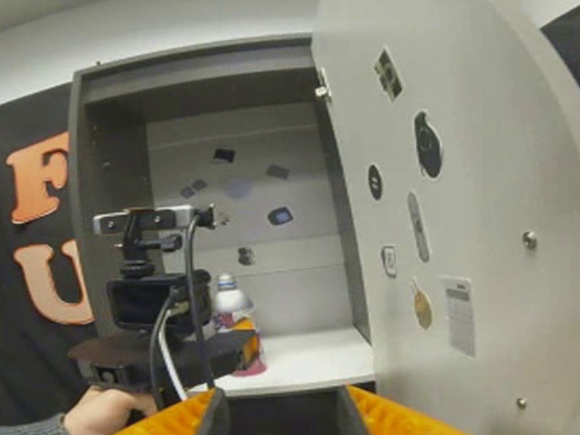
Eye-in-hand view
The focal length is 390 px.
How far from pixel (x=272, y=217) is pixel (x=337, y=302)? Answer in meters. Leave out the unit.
0.291
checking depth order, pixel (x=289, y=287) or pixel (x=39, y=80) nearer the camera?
pixel (x=289, y=287)
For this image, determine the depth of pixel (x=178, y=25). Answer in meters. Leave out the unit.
1.428
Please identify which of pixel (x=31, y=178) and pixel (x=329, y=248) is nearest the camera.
pixel (x=329, y=248)
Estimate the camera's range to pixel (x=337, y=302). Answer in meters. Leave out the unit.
0.953
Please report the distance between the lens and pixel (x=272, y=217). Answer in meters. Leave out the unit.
0.951
